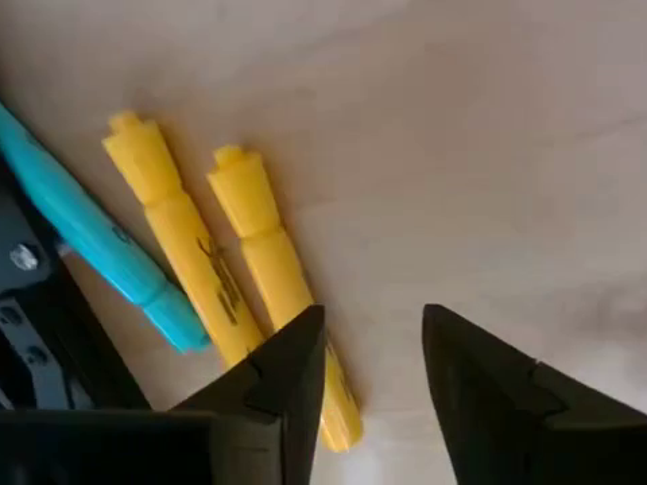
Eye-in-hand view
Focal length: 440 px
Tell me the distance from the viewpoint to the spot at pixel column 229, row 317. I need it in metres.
0.165 metres
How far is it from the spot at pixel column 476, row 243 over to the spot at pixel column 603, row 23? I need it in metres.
0.070 metres
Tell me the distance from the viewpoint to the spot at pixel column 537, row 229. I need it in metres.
0.141 metres
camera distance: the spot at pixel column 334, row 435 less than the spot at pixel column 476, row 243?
no
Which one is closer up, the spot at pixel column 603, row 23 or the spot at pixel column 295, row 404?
the spot at pixel column 295, row 404
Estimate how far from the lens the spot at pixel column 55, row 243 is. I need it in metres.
0.167 metres
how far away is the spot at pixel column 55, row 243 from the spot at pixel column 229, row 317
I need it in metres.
0.073 metres
